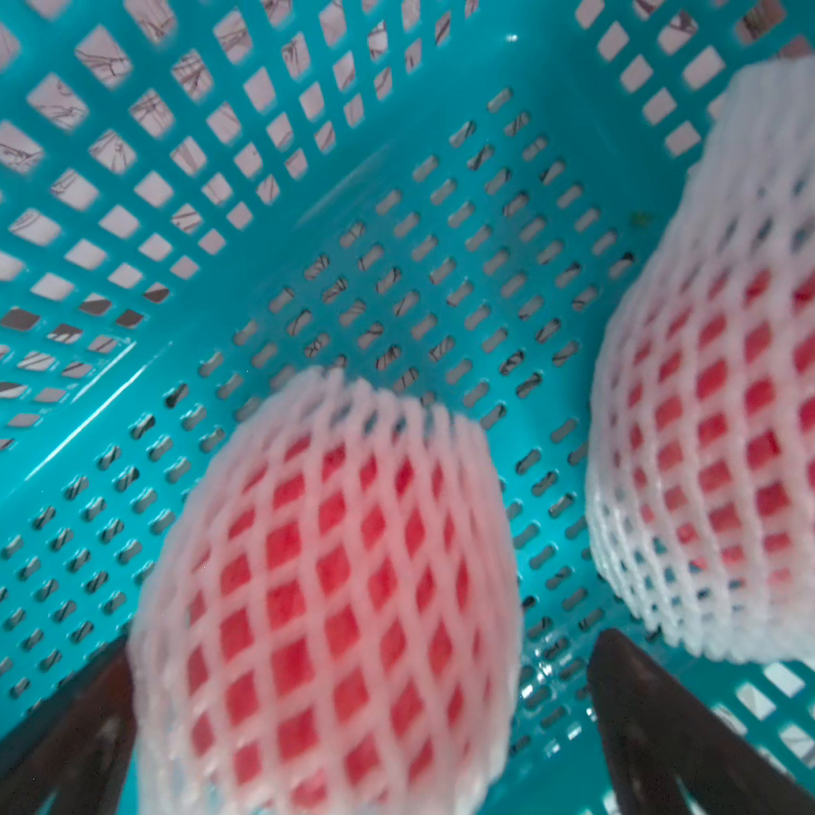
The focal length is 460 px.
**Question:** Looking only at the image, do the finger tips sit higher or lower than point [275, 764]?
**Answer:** higher

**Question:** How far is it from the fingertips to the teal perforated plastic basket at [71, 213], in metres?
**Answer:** 0.105

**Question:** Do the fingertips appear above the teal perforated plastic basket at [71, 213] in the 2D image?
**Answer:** no

